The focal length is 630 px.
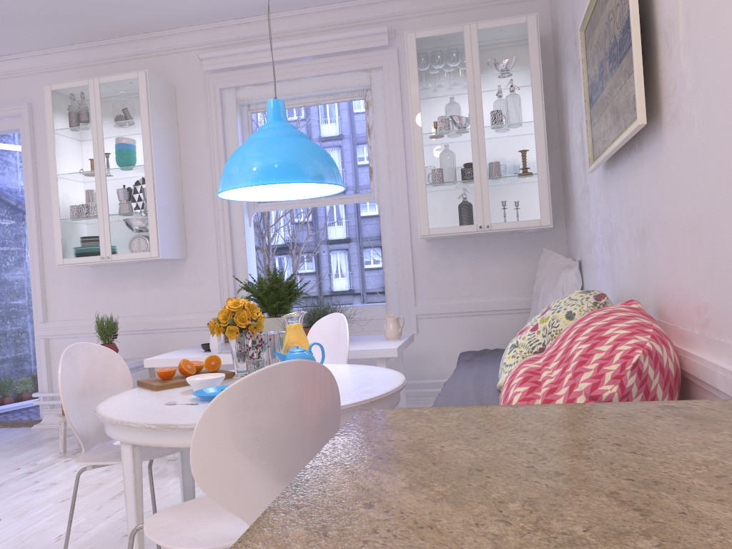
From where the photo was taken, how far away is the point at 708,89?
1407 millimetres

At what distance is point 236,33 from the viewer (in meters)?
4.65

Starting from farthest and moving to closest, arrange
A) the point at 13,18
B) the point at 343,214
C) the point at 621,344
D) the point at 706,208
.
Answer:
the point at 343,214
the point at 13,18
the point at 621,344
the point at 706,208

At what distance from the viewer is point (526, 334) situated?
8.02ft

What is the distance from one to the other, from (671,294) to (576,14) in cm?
193

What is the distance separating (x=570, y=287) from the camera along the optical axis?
372cm

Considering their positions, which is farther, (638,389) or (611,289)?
(611,289)

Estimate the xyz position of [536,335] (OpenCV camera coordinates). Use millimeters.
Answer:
(643, 230, 2390)

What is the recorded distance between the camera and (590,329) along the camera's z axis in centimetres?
174

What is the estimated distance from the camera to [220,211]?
4.70 metres

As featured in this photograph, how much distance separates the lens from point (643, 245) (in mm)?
2111

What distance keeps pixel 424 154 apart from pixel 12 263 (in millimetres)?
4076

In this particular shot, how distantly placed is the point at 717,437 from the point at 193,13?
4.56 m

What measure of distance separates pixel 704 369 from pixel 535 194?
250cm

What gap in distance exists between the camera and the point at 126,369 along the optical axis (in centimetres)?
264

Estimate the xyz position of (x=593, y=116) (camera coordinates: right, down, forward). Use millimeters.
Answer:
(904, -628, 2516)

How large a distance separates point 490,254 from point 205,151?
2.22 meters

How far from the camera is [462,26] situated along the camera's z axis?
3.95m

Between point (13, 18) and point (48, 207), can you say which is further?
point (48, 207)

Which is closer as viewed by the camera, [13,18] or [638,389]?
[638,389]

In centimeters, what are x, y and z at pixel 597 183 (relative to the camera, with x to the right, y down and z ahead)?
(106, -42, 290)

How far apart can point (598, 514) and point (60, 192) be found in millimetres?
4741

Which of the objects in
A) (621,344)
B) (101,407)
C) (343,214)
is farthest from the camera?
(343,214)
